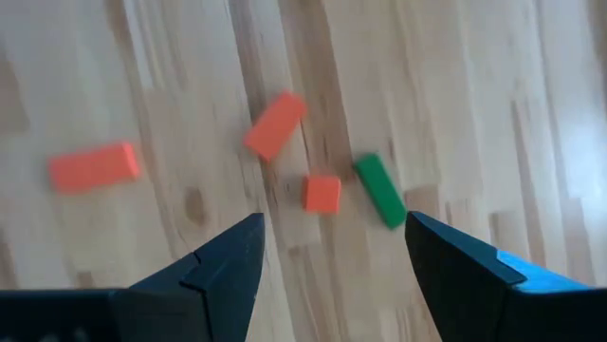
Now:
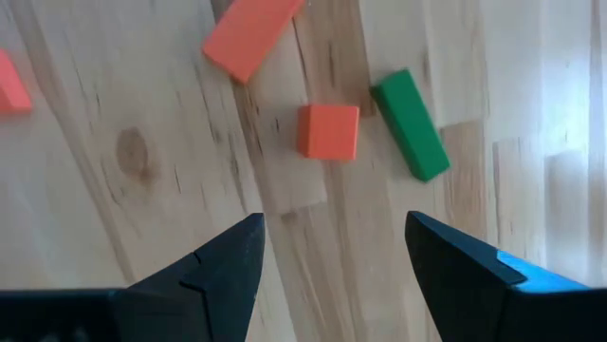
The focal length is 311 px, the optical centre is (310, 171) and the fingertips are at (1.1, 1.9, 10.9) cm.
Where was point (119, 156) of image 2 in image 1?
[185, 206]
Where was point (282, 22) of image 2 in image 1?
[293, 124]
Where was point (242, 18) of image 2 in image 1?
[269, 123]
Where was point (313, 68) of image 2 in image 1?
[313, 152]
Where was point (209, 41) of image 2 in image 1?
[247, 136]
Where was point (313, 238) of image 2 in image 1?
[311, 269]
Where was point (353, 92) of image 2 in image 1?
[340, 167]
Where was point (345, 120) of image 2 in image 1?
[331, 185]
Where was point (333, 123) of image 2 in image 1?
[323, 189]
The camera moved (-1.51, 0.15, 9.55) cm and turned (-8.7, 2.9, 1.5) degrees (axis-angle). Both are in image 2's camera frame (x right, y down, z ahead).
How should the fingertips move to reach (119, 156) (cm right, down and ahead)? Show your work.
In image 1: (185, 206)
Lens distortion: small
With the camera's turn undone = (185, 206) rotated by (8.7, -2.9, -1.5) degrees = (168, 162)
Disparity in x = 168 - 119 = 49 px
Pixels from centre = 168 - 310 = -142 px
Depth = (focal length · move right - pixels from centre · move ahead) / disparity = (311 · (-1.51) - (-142) · 9.55) / 49 = (-469.61 - (-1356.1)) / 49 = 886.49 / 49 = 18.1 cm
Right of the camera ≈ -11.3 cm
Down from the camera ≈ -0.9 cm
Offset = (right, down, depth) - fingertips = (-11.3, -0.9, 18.1) - (1.1, 1.9, 10.9) = (-12.4, -2.8, 7.2) cm
If I closed now, would that point be between the fingertips? no
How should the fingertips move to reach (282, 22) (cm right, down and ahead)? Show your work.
In image 1: (293, 124)
Lens distortion: small
With the camera's turn undone = (293, 124) rotated by (8.7, -2.9, -1.5) degrees = (274, 75)
Disparity in y = 75 - 22 = 53 px
Pixels from centre = 75 - 171 = -96 px
Depth = (focal length · move down - pixels from centre · move ahead) / disparity = (311 · 0.15 - (-96) · 9.55) / 53 = (46.65 - (-916.8)) / 53 = 963.45 / 53 = 18.2 cm
Right of the camera = (x - centre x) · depth / focal length = (282 - 310) · 18.2 / 311 = -1.6 cm
Down from the camera = (y - centre y) · depth / focal length = (22 - 171) · 18.2 / 311 = -8.7 cm
Offset = (right, down, depth) - fingertips = (-1.6, -8.7, 18.2) - (1.1, 1.9, 10.9) = (-2.7, -10.6, 7.3) cm
If I closed now, would that point be between the fingertips? no
